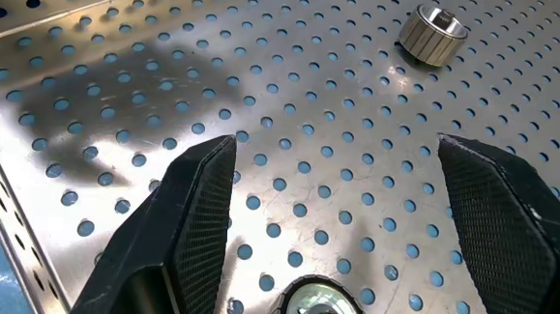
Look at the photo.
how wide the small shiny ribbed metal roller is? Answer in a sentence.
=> The span of the small shiny ribbed metal roller from edge to edge is 1.3 inches.
